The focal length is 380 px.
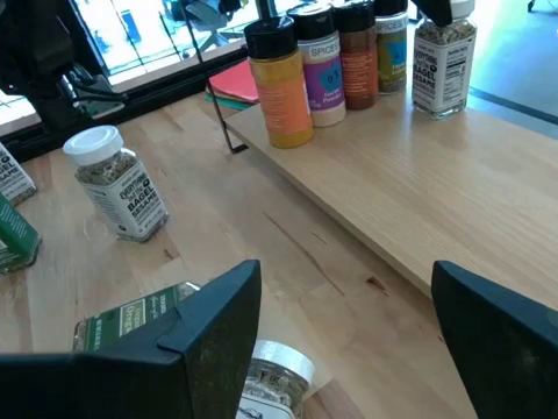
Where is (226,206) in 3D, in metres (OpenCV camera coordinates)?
(-0.054, -0.003, 0.404)

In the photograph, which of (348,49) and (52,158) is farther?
(52,158)

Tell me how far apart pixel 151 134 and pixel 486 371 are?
0.56 meters

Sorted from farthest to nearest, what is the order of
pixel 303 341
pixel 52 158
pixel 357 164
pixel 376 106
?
1. pixel 52 158
2. pixel 376 106
3. pixel 357 164
4. pixel 303 341

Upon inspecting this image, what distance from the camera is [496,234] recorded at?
0.25 metres

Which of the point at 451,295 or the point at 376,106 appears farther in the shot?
the point at 376,106

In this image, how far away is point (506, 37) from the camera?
8.083 ft

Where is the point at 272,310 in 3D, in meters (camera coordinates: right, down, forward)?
(-0.004, 0.078, 0.295)

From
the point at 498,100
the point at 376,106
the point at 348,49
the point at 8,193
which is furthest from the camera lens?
the point at 498,100

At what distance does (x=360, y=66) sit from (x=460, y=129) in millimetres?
117

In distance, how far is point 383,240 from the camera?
0.27 m

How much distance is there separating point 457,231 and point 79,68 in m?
0.75

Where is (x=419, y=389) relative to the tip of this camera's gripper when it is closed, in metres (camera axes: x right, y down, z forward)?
(0.067, 0.094, 0.120)

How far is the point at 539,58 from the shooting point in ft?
7.08

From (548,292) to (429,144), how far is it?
17.2cm

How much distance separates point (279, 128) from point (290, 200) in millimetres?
74

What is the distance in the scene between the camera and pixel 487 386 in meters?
0.07

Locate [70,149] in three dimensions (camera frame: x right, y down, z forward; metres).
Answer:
(-0.171, -0.049, 0.327)

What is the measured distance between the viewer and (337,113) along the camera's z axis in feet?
1.27

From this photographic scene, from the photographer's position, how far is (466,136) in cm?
33.7

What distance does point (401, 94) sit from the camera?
16.38 inches

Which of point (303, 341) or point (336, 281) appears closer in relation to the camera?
point (303, 341)

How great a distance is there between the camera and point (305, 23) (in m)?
0.33

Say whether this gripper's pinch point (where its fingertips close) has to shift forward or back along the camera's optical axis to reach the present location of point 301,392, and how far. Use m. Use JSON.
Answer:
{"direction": "forward", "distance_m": 0.114}

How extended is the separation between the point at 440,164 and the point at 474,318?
0.26 metres

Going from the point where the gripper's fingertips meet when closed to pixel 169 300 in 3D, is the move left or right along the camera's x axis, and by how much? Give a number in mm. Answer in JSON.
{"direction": "left", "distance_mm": 96}

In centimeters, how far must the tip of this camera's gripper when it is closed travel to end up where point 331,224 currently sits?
24.7
